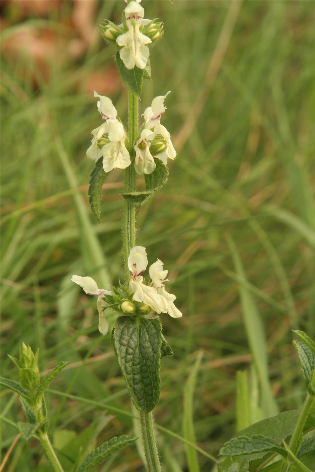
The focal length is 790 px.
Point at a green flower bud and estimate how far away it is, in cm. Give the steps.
Location: (29, 367)
Opposite edges: (24, 342), (30, 389)
Span in pixels = √((30 - 24)² + (389 - 342)²) = 47 px
Physical span ≈ 1.4 cm
Depth = focal length × physical span / span in pixels = 790 × 1.4 / 47 = 23.5 cm
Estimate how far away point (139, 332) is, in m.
0.243
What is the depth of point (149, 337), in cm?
24.1
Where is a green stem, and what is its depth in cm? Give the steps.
Location: (129, 182)
Opposite edges: (126, 281), (132, 93)
Span in pixels = √((132 - 126)² + (281 - 93)²) = 188 px
Physical span ≈ 6.0 cm
Depth = focal length × physical span / span in pixels = 790 × 6.0 / 188 = 25.2 cm
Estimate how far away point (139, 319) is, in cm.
24.8
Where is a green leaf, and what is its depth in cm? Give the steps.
Location: (140, 358)
Opposite edges: (134, 317), (147, 411)
Span in pixels = √((147 - 134)² + (411 - 317)²) = 95 px
Physical span ≈ 2.9 cm
Depth = focal length × physical span / span in pixels = 790 × 2.9 / 95 = 24.1 cm
